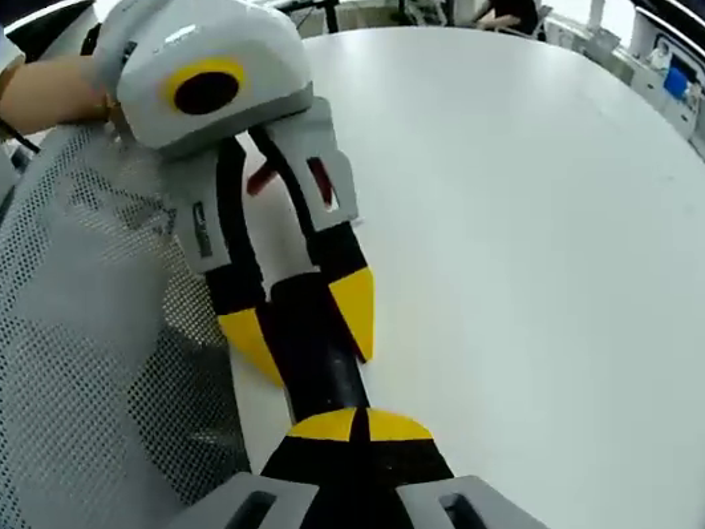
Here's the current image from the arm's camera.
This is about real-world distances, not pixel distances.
A straight line from the spot at (414, 160) to the spot at (497, 429) would be 21 cm long.
The spot at (412, 464) and the spot at (315, 231) are 10 cm apart.
The camera's distance to the spot at (315, 231) comes out to 12 cm.
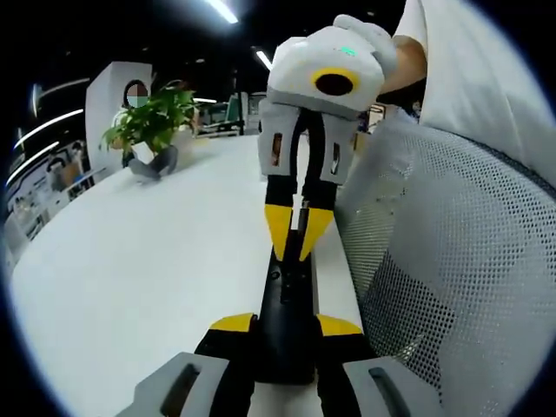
A straight line from the spot at (275, 287) to the spot at (142, 285) would be 14 cm long.
The spot at (166, 231) and the spot at (281, 241) are 18 cm apart.
The camera's distance to the spot at (142, 285) comes out to 14 cm.
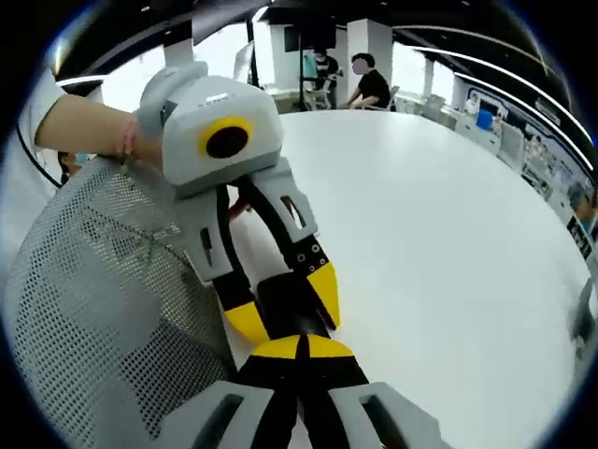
A straight line from the spot at (279, 200) to the spot at (438, 106) would be 282 cm long.
The spot at (273, 130) and the spot at (317, 341) are 11 cm apart.
The camera's distance to the spot at (417, 246) comes out to 20 cm.
